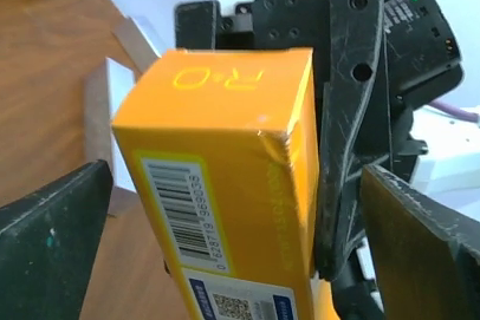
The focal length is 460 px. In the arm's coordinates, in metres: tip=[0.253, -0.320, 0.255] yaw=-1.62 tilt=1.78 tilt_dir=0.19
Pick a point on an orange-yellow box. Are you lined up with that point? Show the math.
Orange-yellow box: pixel (216, 136)
Spot straight below the gripper: (233, 175)
Offset right in the image ≈ -0.027 m
Offset up in the image ≈ -0.027 m (measured in the arm's xy plane; from this camera angle, the point appears above the landing spot)
Image right, in the arm's axes = (cos(yaw), sin(yaw)) = (cos(-1.62), sin(-1.62)) = (-0.049, -0.999)
Image up, in the arm's axes = (-sin(yaw), cos(yaw)) = (0.999, -0.049)
Move = offset right × image right + offset up × image up = -0.027 × (-0.049, -0.999) + (-0.027) × (0.999, -0.049) = (-0.026, 0.028) m
Target = tip + move = (0.253, -0.320) + (-0.026, 0.028) = (0.227, -0.292) m
Distance to move = √((-0.026)² + 0.028²) = 0.038 m
Lined up (within 0.02 m)? 0.038 ≥ 0.02, so no
